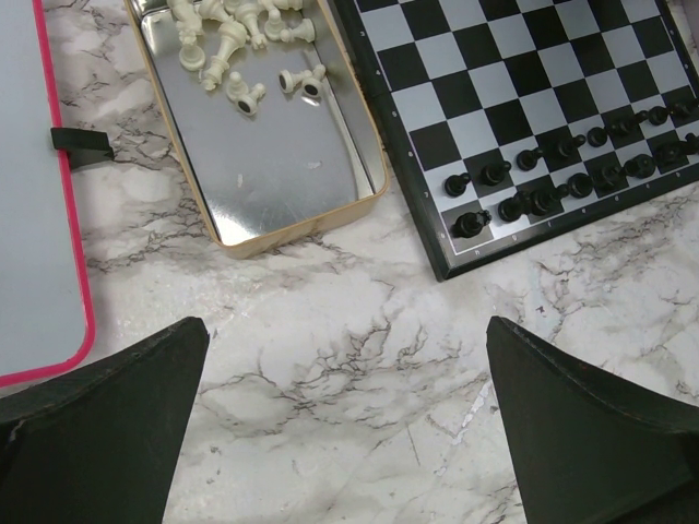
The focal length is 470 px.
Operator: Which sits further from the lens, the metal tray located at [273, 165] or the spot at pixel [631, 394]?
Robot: the metal tray located at [273, 165]
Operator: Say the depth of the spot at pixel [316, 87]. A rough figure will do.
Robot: about 345 mm
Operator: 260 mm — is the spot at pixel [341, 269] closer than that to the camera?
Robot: no
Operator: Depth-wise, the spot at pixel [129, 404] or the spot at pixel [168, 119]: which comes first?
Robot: the spot at pixel [129, 404]
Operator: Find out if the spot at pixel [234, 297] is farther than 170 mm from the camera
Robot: yes
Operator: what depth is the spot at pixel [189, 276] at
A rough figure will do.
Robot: about 325 mm
